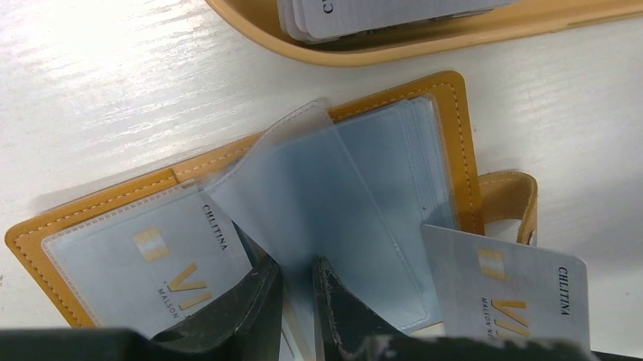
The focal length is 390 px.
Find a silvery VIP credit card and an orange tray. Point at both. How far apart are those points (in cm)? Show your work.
Silvery VIP credit card: at (512, 286), depth ≈ 12.4 cm
Orange tray: at (533, 16), depth ≈ 12.5 cm
Gap across the image ≈ 8.7 cm
Depth gap = 12.5 - 12.4 = 0.1 cm
Straight-line distance = √(gap across the image² + depth gap²) = √(8.7² + 0.1²) = 8.7 cm
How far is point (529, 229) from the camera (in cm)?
13.9
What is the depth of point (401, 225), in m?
0.14
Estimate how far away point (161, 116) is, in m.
0.13
